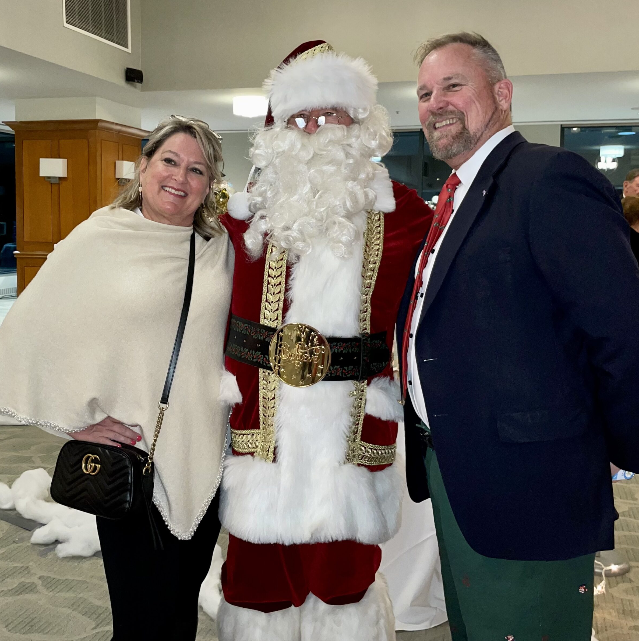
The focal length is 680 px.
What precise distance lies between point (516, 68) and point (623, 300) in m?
6.29

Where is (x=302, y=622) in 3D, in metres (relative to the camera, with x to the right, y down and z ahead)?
(-0.04, 0.82, 1.84)

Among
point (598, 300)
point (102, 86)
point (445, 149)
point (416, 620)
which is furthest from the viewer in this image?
point (102, 86)

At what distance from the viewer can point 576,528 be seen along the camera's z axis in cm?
138

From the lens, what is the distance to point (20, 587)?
9.03 ft

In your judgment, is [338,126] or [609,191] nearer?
[609,191]

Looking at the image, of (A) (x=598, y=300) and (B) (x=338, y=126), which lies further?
(B) (x=338, y=126)

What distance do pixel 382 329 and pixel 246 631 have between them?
88 cm

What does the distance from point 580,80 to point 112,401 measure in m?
6.95

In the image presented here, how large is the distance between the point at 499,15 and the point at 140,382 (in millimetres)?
6357

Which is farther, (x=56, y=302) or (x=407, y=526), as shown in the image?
(x=407, y=526)

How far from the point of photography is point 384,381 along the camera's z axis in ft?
6.12

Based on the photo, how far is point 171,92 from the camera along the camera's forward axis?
319 inches

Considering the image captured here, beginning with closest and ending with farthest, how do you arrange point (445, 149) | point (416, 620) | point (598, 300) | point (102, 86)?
point (598, 300)
point (445, 149)
point (416, 620)
point (102, 86)

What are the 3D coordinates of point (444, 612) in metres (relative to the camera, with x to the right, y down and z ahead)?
(0.46, 1.08, 2.53)

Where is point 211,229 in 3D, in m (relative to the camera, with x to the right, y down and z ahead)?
(-0.31, -0.26, 1.96)

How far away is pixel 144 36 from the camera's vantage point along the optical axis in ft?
25.9

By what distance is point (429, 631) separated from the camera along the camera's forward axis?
8.15 ft

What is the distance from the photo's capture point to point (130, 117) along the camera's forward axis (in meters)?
9.15

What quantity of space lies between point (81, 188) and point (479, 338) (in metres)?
8.17

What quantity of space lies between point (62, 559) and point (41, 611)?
441 mm

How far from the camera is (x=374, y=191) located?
190 centimetres

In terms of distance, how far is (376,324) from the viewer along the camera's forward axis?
6.06 ft
